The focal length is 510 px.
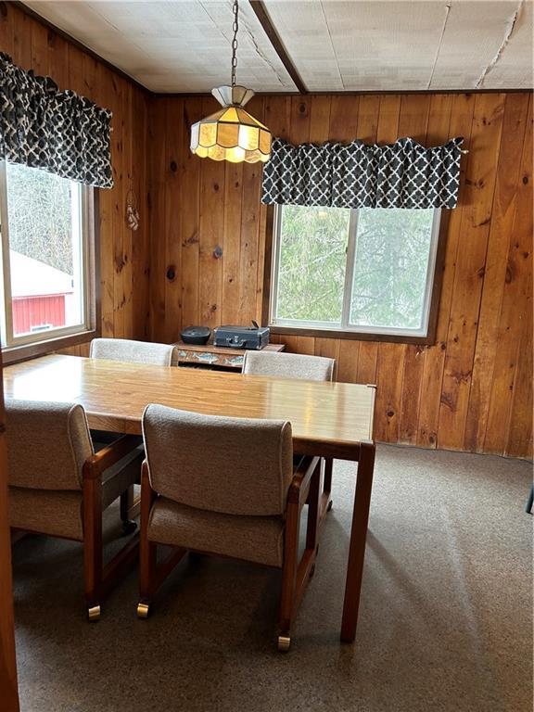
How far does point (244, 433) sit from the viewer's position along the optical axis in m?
1.56

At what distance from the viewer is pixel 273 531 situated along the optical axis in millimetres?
1703

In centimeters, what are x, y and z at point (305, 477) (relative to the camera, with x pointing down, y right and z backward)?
(44, 14, -184)

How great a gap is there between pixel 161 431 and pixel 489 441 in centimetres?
290

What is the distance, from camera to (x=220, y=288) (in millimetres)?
3984

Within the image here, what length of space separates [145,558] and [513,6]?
2.75 m

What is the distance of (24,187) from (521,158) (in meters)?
3.07

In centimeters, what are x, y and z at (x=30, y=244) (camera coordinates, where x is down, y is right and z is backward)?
(-61, -129, -280)

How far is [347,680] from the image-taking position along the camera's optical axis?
1.69 metres

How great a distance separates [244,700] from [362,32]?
293 centimetres

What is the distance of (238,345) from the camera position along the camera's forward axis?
3.56 metres

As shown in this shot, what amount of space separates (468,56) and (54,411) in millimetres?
2790

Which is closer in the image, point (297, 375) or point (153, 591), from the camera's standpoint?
point (153, 591)

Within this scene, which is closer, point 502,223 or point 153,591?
point 153,591

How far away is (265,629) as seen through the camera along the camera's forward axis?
1.89 metres

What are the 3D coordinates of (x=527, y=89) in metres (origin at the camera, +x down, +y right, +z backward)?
(-1.70, 1.67, -3.28)

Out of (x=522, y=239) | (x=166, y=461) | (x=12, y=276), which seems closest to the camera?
(x=166, y=461)

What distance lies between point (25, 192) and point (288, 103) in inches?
76.2

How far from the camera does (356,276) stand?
12.4 feet

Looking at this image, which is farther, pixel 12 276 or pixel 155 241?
pixel 155 241

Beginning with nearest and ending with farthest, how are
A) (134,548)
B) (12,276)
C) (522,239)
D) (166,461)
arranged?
(166,461)
(134,548)
(12,276)
(522,239)

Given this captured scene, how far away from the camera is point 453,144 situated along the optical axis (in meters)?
3.38

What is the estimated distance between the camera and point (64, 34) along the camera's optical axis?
9.03 feet
